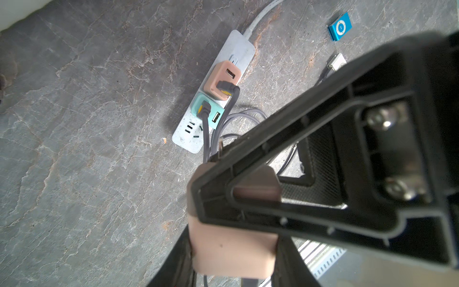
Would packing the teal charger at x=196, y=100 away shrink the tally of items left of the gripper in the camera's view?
yes
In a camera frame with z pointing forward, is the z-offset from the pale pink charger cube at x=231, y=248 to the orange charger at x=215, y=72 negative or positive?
positive
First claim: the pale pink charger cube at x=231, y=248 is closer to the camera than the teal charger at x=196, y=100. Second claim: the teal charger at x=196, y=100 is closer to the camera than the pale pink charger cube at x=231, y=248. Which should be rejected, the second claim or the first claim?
the second claim
